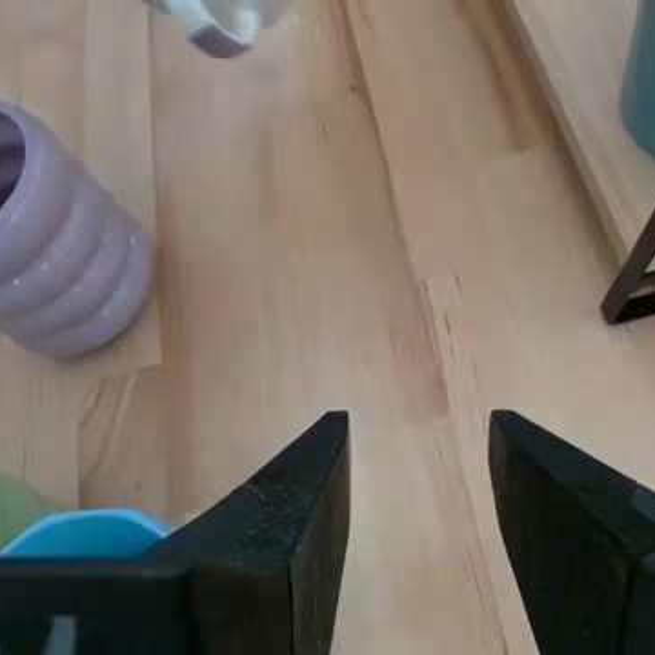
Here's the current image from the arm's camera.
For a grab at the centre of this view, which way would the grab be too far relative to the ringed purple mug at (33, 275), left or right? right
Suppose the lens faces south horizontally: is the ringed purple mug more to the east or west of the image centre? east
